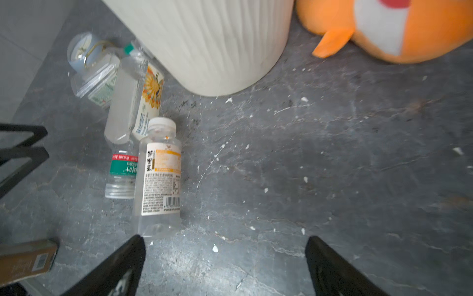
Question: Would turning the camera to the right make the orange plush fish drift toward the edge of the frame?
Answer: no

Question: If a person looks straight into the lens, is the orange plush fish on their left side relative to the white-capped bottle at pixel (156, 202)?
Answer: yes

